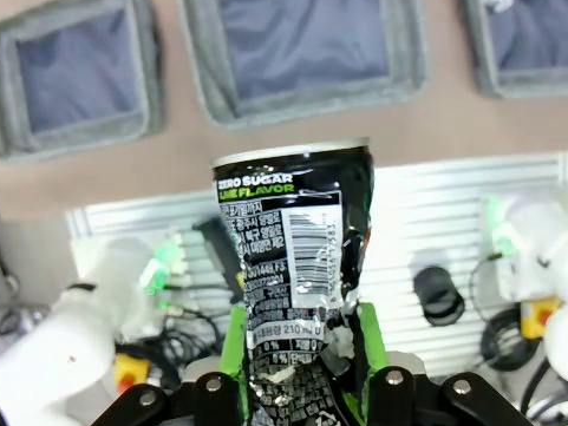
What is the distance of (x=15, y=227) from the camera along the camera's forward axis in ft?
5.443

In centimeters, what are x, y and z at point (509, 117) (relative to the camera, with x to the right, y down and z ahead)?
(33.3, -14.3, 57.1)

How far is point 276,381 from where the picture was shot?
0.418ft

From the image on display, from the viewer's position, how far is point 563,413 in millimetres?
779

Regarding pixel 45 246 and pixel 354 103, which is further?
pixel 45 246

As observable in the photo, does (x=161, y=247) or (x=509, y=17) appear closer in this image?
(x=509, y=17)

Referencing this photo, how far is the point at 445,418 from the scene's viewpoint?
0.308ft

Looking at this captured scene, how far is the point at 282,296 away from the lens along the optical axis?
12.5 centimetres

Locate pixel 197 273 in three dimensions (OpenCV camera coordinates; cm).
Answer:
(-16.9, 11.8, 83.2)

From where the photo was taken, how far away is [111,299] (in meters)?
0.669

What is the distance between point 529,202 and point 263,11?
57.4 cm

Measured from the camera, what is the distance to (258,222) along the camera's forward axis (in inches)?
4.83

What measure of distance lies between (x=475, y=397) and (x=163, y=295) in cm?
77.9

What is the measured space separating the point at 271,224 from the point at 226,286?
730mm

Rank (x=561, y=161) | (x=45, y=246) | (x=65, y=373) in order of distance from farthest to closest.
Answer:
(x=45, y=246) > (x=561, y=161) > (x=65, y=373)

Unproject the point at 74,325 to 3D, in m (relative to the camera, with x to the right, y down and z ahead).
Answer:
(-0.287, 0.153, 0.533)

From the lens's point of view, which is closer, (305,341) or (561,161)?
(305,341)

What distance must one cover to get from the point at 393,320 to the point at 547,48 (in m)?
0.594

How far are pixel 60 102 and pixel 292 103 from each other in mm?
364

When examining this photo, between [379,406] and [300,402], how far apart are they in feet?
0.126

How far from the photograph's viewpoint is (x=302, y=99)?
1.888 feet

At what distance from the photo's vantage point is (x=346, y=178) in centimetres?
12.1

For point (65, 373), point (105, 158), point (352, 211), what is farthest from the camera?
point (105, 158)
